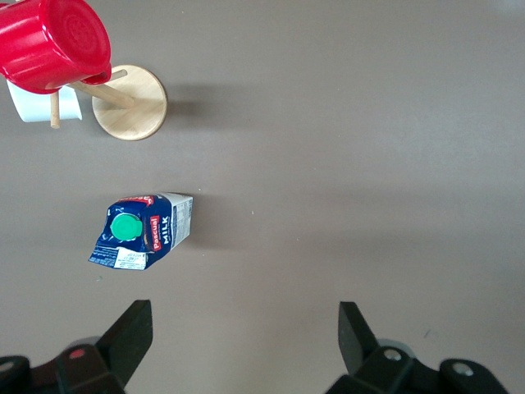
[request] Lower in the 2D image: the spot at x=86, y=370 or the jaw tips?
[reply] The spot at x=86, y=370.
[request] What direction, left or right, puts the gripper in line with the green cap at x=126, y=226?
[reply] Left.
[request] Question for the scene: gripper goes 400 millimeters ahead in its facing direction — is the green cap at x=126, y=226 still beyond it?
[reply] No.
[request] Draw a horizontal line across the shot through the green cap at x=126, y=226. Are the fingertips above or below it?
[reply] Below.
